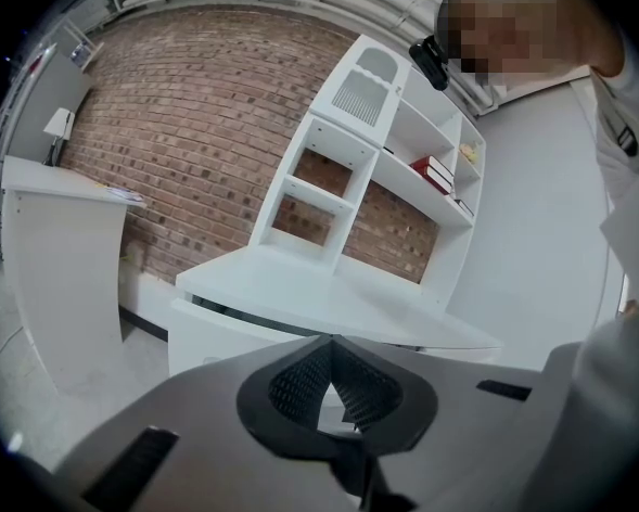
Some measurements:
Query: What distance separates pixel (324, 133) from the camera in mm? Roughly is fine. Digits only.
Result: 531
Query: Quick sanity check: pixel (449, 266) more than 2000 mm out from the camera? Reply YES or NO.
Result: NO
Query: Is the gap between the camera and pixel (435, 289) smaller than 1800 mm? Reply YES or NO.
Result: YES
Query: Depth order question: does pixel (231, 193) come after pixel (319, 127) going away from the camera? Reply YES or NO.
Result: YES
